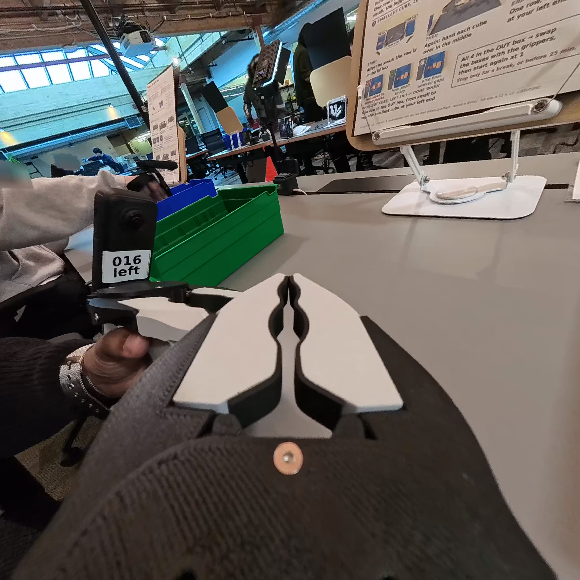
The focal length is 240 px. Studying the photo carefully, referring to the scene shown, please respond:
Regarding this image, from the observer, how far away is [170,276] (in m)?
0.368

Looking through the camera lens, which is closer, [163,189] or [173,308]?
[173,308]

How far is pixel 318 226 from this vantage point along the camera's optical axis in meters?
0.527

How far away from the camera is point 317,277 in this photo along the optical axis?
37.9 cm

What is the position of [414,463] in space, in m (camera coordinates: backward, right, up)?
(-0.050, 0.026, -0.036)

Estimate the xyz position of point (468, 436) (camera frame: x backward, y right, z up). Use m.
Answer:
(-0.059, 0.043, -0.036)

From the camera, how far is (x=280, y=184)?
761 millimetres

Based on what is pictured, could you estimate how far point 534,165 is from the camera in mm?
464

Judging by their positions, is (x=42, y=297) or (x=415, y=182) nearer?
(x=415, y=182)

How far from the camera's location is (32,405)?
0.255m

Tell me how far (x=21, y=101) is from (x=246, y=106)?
16.718 feet

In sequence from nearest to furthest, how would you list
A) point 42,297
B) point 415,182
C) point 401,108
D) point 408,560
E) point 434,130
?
point 408,560
point 434,130
point 401,108
point 415,182
point 42,297

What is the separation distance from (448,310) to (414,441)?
9.81 inches

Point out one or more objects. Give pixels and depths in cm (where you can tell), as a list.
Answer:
- white stand (464, 198): 42.5 cm
- table (439, 282): 29.8 cm
- printed instruction board (455, 62): 31.2 cm
- blue bin (185, 198)

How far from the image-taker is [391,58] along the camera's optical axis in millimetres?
363

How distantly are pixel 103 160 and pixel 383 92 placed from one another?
5572 millimetres

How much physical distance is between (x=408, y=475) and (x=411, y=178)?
2.231 ft

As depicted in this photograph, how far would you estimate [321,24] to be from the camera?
155.1 centimetres
